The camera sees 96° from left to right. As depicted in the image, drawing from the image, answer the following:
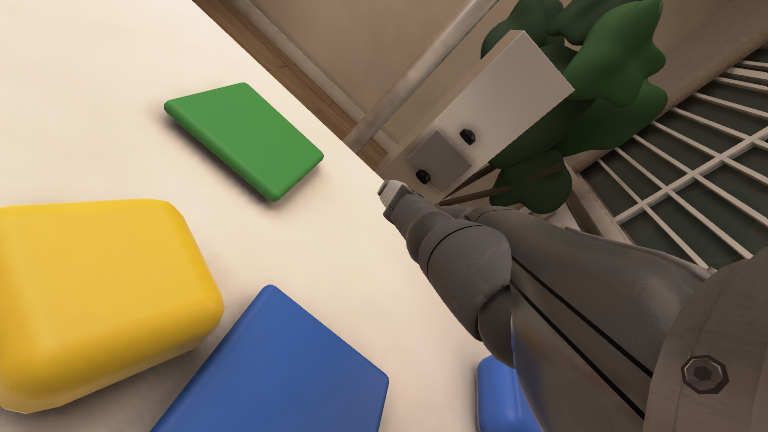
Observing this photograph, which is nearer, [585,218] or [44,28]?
[44,28]

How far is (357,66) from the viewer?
260.2 cm

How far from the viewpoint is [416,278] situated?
442 millimetres

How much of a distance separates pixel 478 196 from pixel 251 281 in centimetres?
140.8

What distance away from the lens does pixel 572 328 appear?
56 millimetres

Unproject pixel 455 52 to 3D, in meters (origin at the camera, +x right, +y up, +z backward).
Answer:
(0.502, 1.148, -2.421)

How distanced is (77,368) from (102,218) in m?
0.074

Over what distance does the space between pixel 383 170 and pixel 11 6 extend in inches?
26.24

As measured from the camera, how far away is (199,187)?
29.6cm

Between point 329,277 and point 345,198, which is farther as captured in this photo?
point 345,198

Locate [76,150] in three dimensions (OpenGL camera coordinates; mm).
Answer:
(-216, 46, -243)

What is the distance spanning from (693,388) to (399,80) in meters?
0.895

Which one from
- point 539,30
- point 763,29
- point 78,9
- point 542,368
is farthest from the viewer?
point 763,29

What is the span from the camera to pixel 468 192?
2892 mm

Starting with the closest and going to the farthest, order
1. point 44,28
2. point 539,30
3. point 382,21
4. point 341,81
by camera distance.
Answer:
1. point 44,28
2. point 539,30
3. point 382,21
4. point 341,81

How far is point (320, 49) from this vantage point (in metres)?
2.600

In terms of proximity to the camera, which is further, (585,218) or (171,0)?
(585,218)

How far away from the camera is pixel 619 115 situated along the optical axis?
4.435 feet

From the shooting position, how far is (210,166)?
0.319 meters

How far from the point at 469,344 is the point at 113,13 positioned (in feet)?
1.774

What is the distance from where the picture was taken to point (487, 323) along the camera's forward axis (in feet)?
0.243

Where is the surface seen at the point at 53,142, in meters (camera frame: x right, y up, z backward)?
(-0.225, 0.050, -0.235)

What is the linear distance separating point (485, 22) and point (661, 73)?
1068 millimetres
